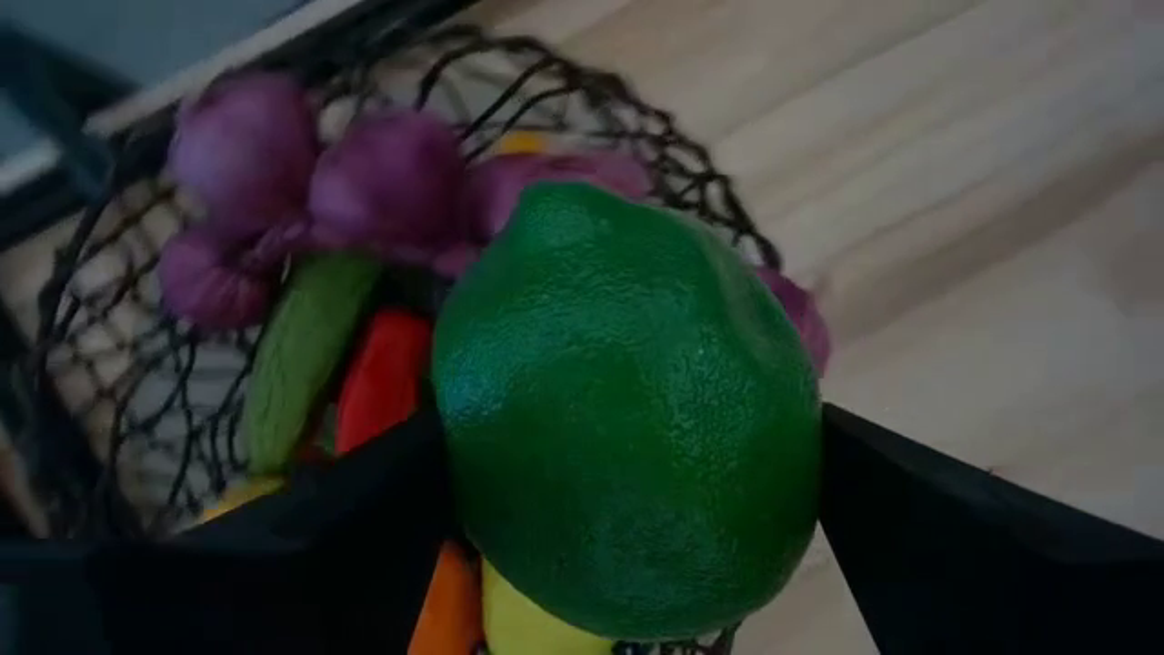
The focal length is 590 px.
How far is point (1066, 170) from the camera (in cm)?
34.7
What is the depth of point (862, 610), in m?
0.09
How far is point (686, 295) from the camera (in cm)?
8.5
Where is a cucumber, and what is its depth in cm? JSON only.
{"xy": [313, 324], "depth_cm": 25.0}
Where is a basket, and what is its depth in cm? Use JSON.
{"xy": [148, 375], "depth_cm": 32.0}
